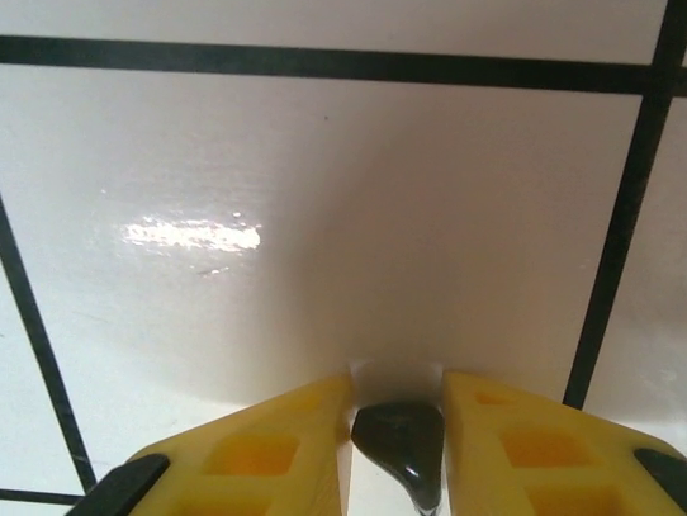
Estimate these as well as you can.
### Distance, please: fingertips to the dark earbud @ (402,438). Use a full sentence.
The separation between the fingertips and the dark earbud @ (402,438) measures 0.6 centimetres.

